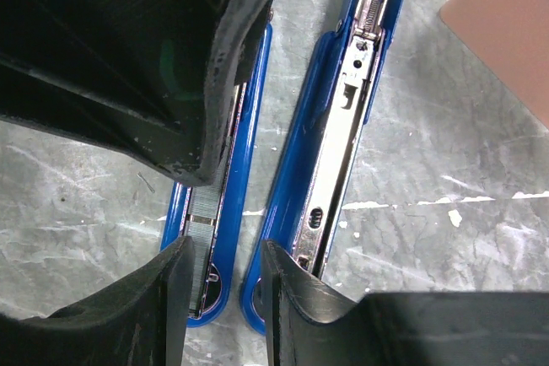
> Would you say the blue stapler at 351,48 is less than 50 mm from the gripper's fingertips? Write 1 for yes and 0 for no.
0
